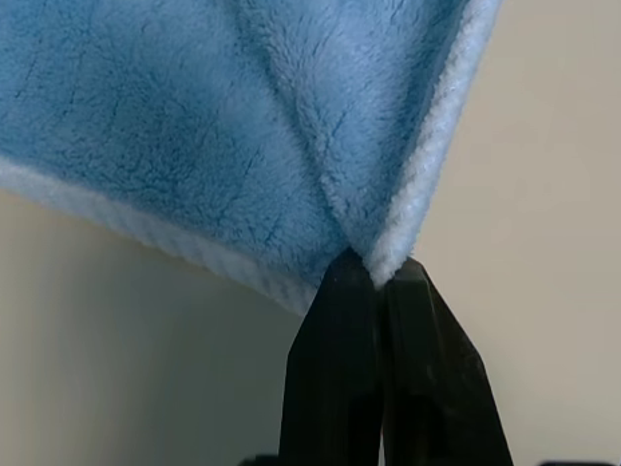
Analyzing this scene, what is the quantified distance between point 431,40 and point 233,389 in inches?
4.20

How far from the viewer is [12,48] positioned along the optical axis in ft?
0.424

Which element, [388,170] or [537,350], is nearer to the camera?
[388,170]

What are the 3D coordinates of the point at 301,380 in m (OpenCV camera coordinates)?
(-0.001, 0.021, 0.077)

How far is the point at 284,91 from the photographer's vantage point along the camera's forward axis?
12.5 cm

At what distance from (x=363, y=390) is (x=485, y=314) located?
3.52 inches

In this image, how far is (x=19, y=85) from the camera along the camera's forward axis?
12.9 cm

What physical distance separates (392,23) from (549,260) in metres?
0.083

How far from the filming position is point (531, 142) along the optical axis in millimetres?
150

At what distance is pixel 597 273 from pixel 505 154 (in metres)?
0.046

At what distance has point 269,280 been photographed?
0.126 meters

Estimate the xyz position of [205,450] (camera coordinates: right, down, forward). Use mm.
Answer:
(-30, 61, 151)

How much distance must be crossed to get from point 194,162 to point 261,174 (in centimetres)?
1.7

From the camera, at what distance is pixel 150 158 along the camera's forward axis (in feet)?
0.421

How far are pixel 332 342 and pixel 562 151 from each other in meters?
0.105

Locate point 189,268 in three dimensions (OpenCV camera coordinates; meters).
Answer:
(-0.033, 0.010, 0.146)

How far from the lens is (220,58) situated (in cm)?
12.8

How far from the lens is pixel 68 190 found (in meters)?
0.130

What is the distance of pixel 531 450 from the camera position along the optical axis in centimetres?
15.9
